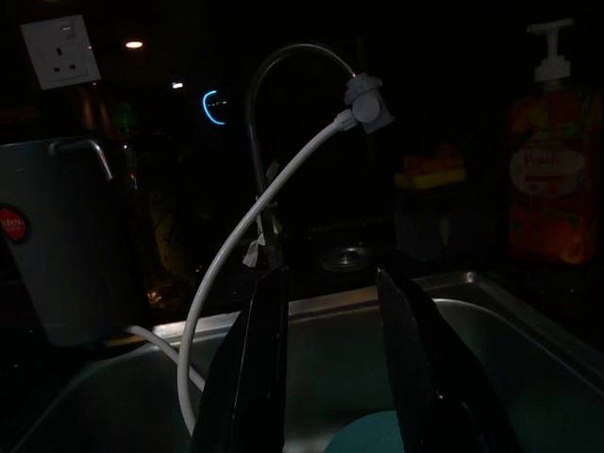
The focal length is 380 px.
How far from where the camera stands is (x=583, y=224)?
0.44 metres

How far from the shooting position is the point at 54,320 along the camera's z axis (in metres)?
0.45

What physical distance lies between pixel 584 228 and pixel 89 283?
571 mm

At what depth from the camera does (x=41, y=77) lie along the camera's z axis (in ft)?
1.70

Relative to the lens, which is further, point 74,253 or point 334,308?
point 334,308

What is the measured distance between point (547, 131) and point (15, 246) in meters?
0.60

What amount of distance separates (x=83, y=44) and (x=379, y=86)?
395 mm

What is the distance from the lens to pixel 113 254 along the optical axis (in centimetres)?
46.5

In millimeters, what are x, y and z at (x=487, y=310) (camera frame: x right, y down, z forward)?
(219, 107, 452)

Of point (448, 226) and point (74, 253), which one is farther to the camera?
point (448, 226)

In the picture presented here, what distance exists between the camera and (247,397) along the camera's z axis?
0.07 meters

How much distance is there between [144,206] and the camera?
0.49 metres

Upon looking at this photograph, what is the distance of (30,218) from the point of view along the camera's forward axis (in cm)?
40.7

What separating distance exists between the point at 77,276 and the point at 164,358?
142 mm

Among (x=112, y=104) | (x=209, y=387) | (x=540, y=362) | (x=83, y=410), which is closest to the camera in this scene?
(x=209, y=387)

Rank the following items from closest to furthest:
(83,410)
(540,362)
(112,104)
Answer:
(540,362) → (83,410) → (112,104)

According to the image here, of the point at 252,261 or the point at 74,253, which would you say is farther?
the point at 252,261

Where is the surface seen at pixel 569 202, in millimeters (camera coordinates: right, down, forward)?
(305, -19, 437)

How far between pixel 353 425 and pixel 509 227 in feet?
1.07

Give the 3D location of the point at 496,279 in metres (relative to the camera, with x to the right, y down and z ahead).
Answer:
(0.245, 0.075, 0.481)

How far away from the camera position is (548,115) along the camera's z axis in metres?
0.43

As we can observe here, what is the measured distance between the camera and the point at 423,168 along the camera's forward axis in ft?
1.67

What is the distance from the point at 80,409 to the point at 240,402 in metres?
0.47
